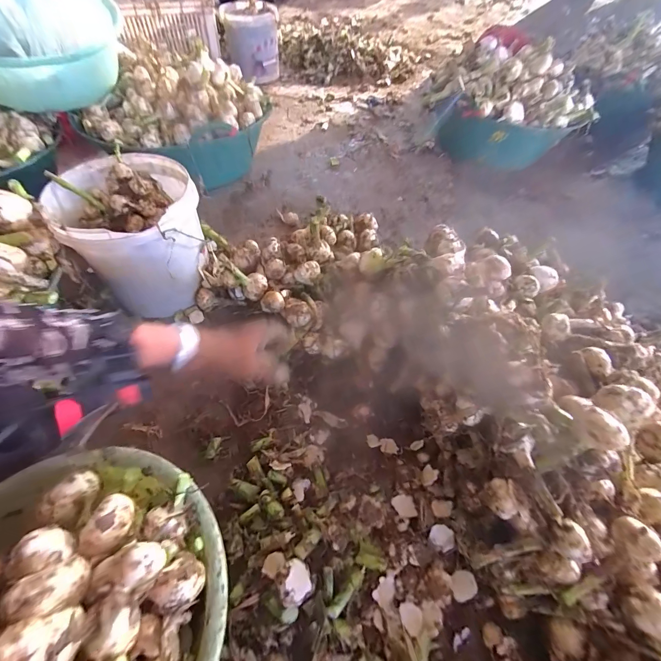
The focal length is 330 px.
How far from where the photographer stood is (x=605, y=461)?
15.59 inches

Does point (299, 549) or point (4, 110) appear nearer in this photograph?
point (299, 549)

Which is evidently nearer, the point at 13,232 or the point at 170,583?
the point at 170,583

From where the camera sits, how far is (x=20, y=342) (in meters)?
0.29

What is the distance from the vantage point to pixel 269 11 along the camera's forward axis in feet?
4.52

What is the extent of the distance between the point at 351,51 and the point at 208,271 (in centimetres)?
153.6

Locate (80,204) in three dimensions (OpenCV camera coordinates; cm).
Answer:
(-48.4, -24.4, 64.0)

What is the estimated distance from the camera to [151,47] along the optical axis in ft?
2.96

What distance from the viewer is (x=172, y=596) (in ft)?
1.08

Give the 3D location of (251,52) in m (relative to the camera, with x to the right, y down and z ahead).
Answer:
(-0.339, -1.188, 1.414)

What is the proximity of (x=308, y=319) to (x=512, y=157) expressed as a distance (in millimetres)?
966

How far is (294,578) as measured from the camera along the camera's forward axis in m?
0.41

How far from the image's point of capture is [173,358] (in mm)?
375

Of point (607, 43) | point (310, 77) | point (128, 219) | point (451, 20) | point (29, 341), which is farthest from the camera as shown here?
point (451, 20)

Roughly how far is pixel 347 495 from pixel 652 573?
37.0 centimetres

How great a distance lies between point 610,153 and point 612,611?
1554 millimetres

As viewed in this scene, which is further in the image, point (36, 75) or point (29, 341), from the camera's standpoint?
point (36, 75)

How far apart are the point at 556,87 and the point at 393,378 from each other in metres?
1.14

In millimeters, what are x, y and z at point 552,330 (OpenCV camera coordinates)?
(393, 0, 584)

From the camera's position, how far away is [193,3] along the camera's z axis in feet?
4.00

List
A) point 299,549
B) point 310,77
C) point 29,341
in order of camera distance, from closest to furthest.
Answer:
point 29,341 → point 299,549 → point 310,77

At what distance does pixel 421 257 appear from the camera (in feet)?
1.92

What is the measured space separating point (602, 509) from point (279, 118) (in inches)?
58.40
